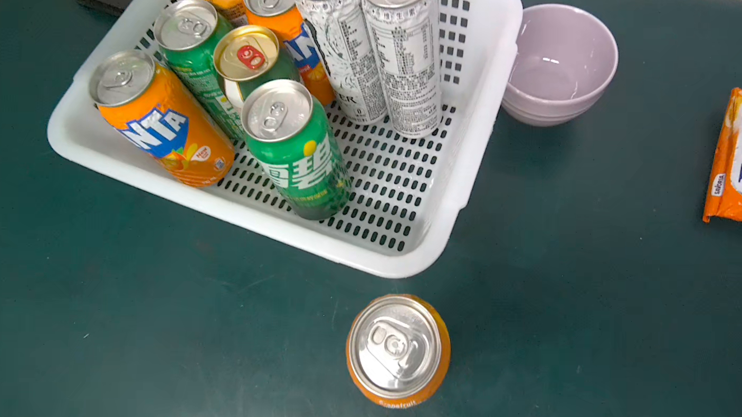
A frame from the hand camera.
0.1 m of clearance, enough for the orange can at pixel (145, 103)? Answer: Yep
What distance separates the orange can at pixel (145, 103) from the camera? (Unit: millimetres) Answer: 286 mm
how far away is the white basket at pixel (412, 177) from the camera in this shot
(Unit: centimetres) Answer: 37.6 cm
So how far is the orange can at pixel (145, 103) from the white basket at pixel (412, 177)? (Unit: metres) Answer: 0.241 m
